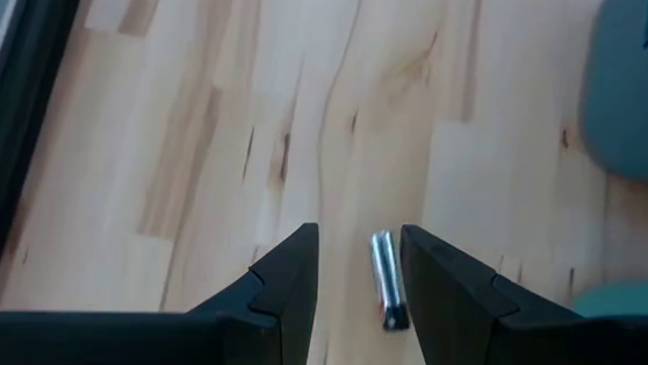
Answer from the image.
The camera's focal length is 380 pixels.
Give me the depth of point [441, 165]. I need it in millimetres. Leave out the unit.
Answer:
207
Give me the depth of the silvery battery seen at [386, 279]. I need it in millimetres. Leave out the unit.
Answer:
194
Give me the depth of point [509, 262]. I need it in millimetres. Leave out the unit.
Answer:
197
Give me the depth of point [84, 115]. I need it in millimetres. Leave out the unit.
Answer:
222
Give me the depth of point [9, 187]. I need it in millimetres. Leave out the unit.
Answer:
208
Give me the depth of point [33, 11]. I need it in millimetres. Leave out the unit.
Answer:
213
